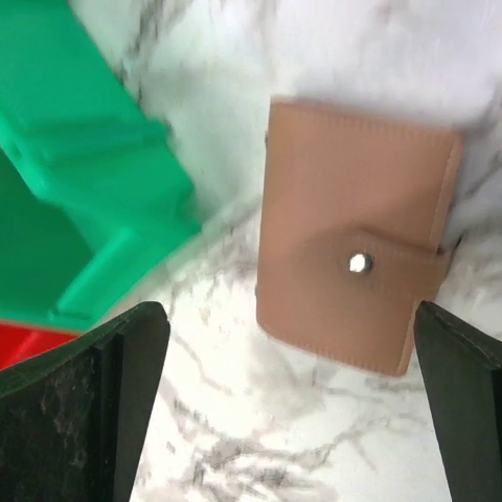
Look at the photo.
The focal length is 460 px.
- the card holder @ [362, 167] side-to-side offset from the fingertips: Right: 26 millimeters
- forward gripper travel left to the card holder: 49 millimeters
